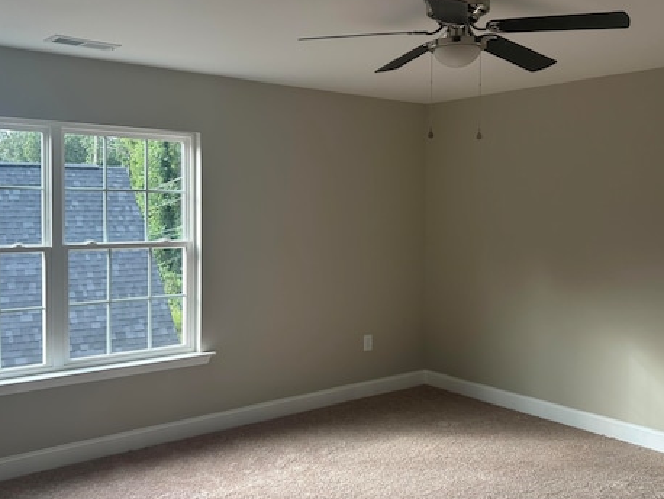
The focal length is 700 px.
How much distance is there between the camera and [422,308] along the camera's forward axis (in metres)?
5.72

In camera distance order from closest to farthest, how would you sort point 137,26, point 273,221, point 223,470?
point 137,26
point 223,470
point 273,221

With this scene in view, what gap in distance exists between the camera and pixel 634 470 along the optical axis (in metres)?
3.90

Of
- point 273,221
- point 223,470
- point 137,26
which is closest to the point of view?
point 137,26

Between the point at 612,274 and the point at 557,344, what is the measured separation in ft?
2.10

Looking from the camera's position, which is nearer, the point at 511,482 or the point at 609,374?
the point at 511,482

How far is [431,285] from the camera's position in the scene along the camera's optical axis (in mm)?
5660

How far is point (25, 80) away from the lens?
3724 mm

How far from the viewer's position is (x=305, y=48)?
143 inches

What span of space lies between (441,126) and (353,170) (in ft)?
2.78

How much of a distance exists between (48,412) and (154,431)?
0.65 meters

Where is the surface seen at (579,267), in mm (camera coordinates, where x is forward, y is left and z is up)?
(4620, -1628, -118)

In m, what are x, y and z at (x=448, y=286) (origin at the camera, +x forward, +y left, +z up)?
(5.52, -0.92, -0.29)

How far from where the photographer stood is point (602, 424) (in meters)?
4.52

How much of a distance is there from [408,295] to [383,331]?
0.37 metres

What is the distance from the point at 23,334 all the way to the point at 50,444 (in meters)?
0.63

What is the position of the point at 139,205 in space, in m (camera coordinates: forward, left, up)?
(4.28, 1.18, 0.27)

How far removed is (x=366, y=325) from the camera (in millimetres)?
5352

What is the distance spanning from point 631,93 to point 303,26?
223cm

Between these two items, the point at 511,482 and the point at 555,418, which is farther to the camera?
the point at 555,418

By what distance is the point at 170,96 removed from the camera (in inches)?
167

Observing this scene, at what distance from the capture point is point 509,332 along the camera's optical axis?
16.7 ft
